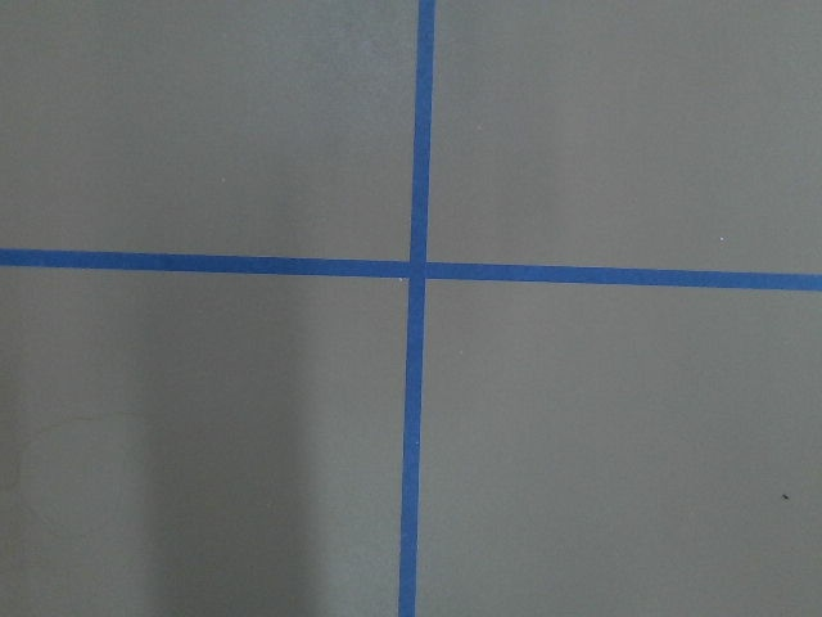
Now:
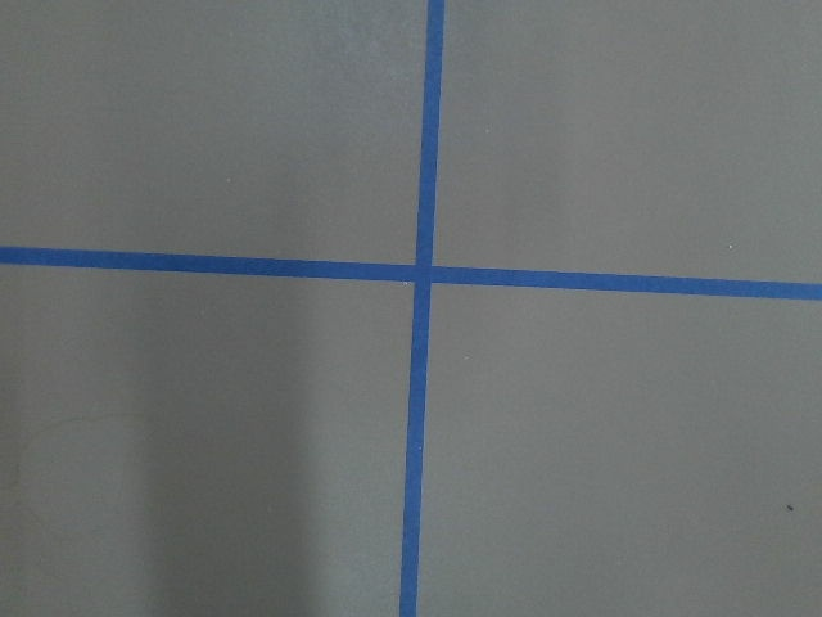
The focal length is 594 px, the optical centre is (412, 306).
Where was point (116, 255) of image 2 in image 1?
[114, 255]
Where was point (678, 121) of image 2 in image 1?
[668, 115]
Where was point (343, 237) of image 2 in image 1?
[338, 234]
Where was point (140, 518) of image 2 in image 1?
[141, 516]
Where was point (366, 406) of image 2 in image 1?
[363, 402]
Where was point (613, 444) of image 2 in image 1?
[608, 436]
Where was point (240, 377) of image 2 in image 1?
[238, 374]
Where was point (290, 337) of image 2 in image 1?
[287, 334]
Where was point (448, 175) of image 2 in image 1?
[441, 172]
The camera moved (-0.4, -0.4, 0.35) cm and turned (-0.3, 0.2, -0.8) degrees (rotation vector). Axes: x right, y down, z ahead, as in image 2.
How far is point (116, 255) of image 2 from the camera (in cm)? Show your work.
In image 1: (114, 255)
Lens distortion: small
With the camera's turn undone = (114, 255) rotated by (0.3, -0.2, 0.8) degrees = (112, 248)
Shift in y = 248 - 255 = -7 px, too small to triangulate
Depth: about 34.1 cm
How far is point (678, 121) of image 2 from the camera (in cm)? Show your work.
In image 1: (668, 115)
Lens distortion: small
With the camera's turn undone = (668, 115) rotated by (0.3, -0.2, 0.8) degrees = (669, 115)
Shift in x = 669 - 678 = -9 px, too small to triangulate
Depth: about 35.6 cm
